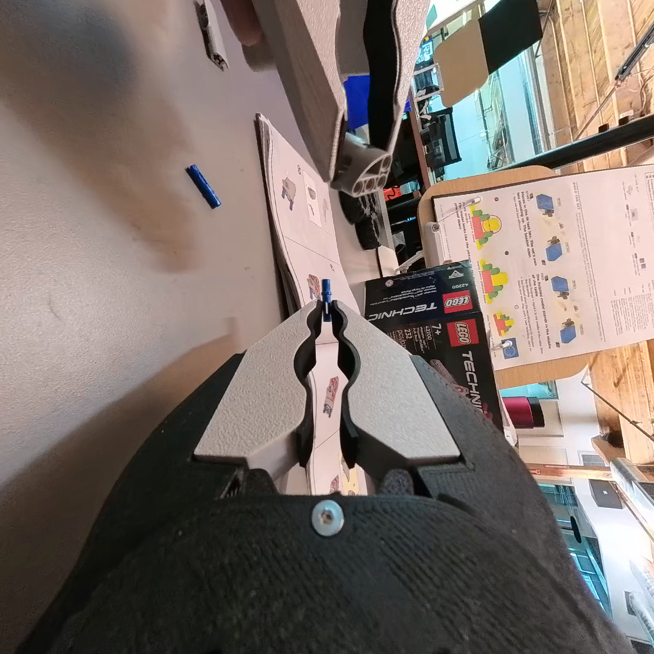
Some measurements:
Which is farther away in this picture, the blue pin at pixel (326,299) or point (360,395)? It's the blue pin at pixel (326,299).
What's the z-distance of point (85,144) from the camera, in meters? Approximately 0.113 m.
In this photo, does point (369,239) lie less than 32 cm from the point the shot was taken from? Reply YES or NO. NO
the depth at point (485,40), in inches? 55.5 in or so.
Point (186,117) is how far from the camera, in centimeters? Roughly 16.3 cm from the viewpoint.
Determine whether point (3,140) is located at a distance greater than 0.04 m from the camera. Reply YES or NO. YES
